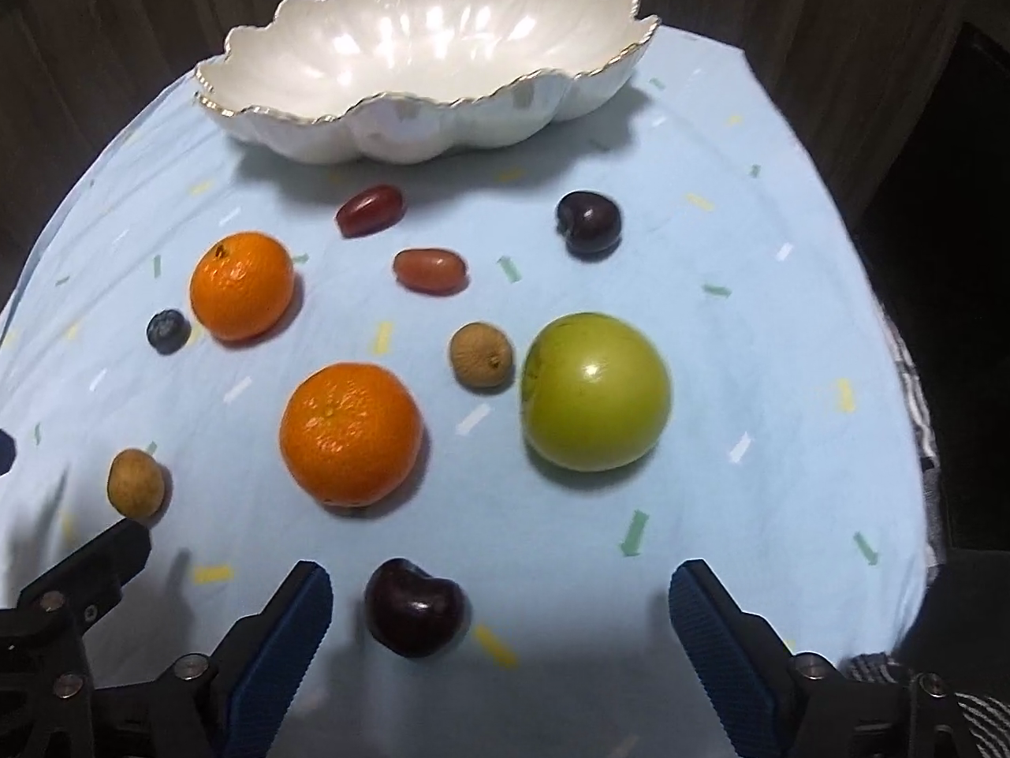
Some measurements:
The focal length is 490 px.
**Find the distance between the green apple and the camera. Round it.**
13 cm

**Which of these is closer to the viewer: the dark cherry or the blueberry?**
the dark cherry

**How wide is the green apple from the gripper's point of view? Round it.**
5 cm

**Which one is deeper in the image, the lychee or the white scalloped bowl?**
the white scalloped bowl

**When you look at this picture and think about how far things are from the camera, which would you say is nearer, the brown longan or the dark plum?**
the brown longan

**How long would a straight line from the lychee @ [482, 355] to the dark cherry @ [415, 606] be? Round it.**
8 cm

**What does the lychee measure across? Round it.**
2 cm

